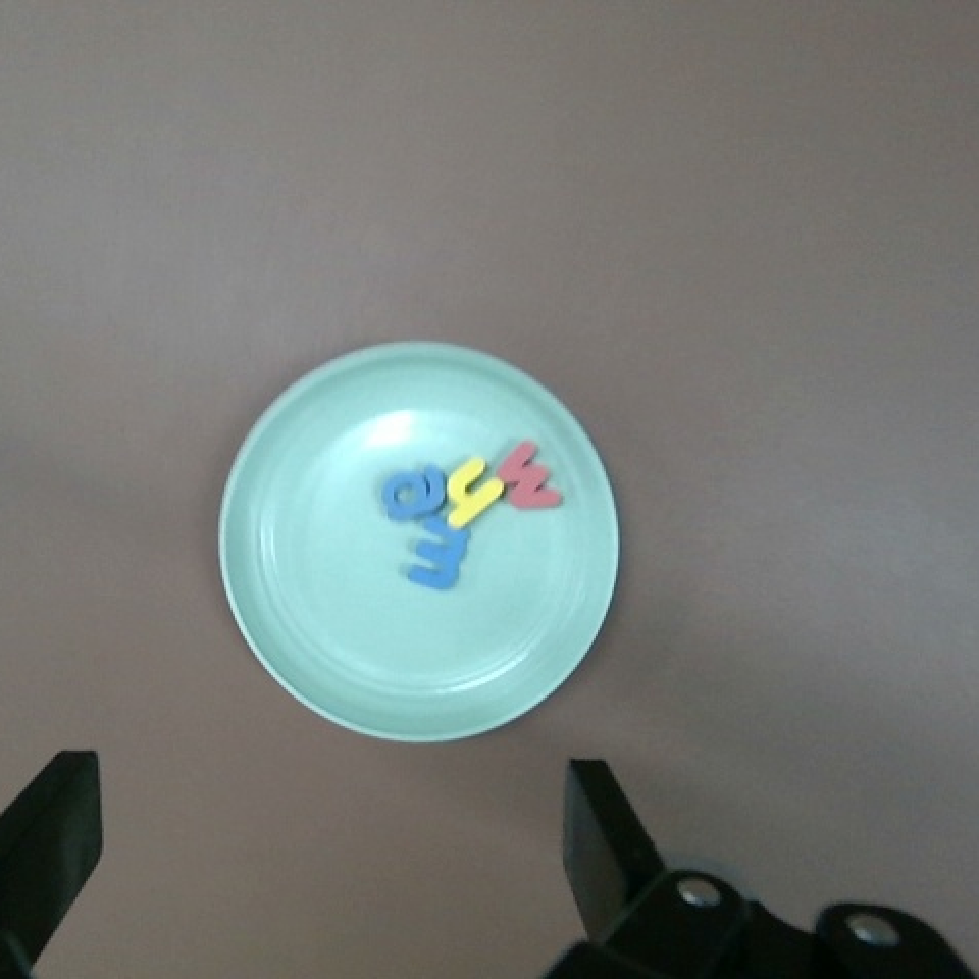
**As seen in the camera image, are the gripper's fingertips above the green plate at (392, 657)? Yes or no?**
No.

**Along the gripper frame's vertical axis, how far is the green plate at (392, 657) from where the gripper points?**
Down: 44 millimeters.

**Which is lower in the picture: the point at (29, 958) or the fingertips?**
The point at (29, 958).

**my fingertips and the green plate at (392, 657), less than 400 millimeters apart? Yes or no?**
Yes.

